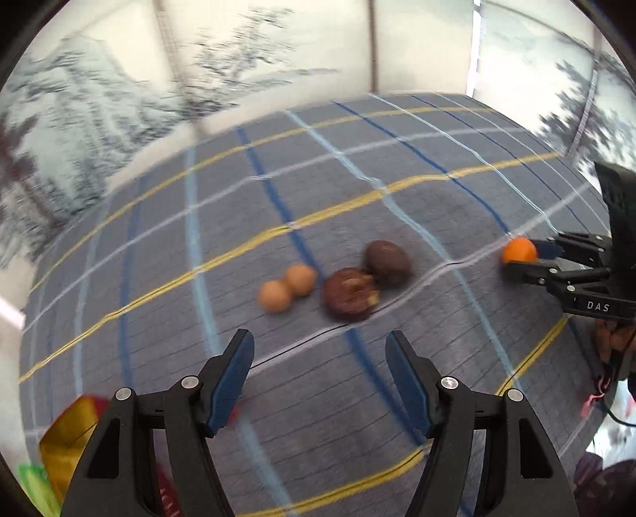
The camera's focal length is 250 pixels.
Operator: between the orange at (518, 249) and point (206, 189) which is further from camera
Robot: It would be point (206, 189).
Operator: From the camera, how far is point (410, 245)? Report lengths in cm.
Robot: I'd say 20.9 cm.
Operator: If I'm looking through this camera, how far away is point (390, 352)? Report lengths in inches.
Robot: 4.1 in.
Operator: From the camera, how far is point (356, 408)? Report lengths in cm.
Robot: Roughly 14.3 cm.
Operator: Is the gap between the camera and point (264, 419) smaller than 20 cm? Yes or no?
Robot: yes
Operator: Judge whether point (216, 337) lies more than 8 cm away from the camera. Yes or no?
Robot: yes
